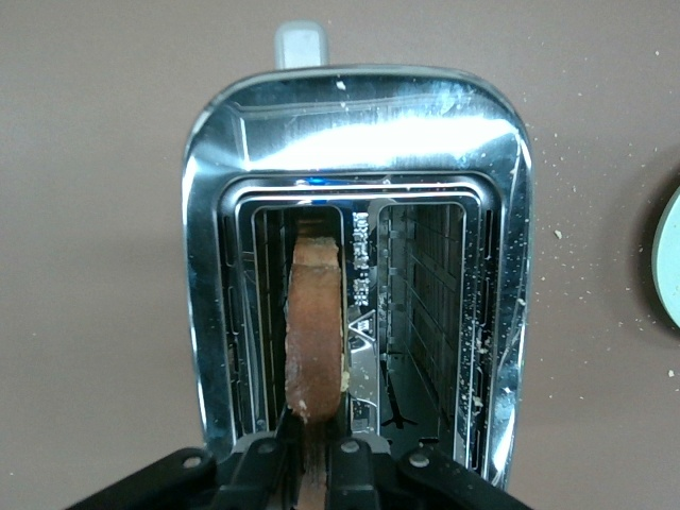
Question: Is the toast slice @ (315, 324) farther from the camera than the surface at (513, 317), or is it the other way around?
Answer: surface at (513, 317)

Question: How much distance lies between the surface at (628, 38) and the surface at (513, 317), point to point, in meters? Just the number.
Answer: 0.295

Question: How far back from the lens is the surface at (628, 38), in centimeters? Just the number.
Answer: 32.9

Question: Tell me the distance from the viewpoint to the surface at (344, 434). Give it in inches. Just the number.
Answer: 5.1

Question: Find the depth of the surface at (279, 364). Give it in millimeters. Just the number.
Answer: 194

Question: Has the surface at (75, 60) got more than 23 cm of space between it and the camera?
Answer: yes

